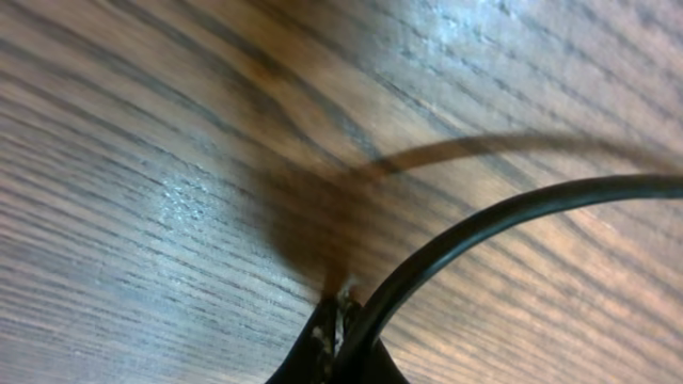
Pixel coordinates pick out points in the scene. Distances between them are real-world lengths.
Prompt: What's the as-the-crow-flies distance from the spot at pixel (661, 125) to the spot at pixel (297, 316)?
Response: About 9.8 cm.

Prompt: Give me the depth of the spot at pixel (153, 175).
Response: About 7.3 cm.

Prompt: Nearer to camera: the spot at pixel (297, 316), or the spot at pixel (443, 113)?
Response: The spot at pixel (443, 113).

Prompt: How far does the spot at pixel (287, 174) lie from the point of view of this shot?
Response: About 7.5 cm.

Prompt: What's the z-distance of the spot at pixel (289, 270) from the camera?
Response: About 8.8 cm.

